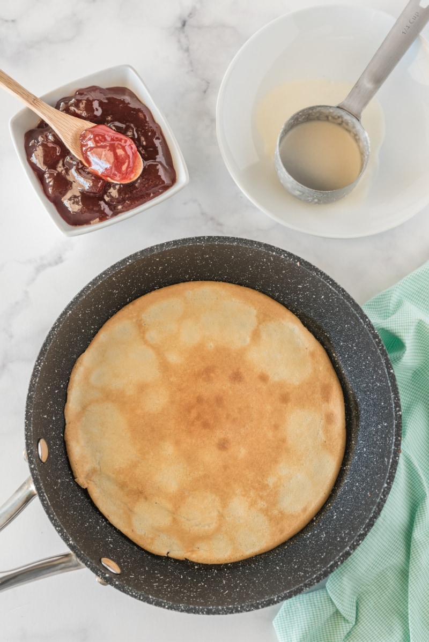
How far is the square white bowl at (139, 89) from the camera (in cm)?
77.8
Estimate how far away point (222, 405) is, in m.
0.783
